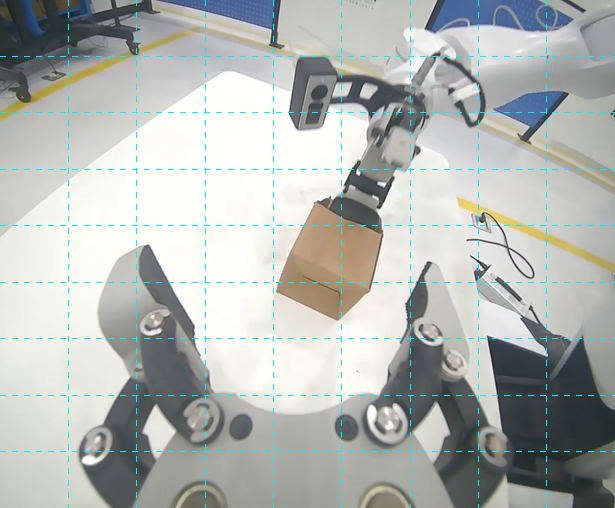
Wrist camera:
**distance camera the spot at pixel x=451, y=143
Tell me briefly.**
It's 212.4 centimeters away.

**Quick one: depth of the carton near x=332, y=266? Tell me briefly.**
23.2 centimeters, roughly.

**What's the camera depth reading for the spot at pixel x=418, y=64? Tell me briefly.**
That's 27.5 centimeters.

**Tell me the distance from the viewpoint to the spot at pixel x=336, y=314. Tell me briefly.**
Approximately 28.1 centimeters.

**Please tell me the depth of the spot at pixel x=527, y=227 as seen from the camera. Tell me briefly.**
Roughly 163.4 centimeters.

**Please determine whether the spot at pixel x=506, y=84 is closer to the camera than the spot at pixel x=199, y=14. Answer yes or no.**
yes

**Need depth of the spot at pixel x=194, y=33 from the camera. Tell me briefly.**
Looks like 235.0 centimeters.

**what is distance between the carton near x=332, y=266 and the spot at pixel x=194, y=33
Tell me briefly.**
332.4 centimeters or so.

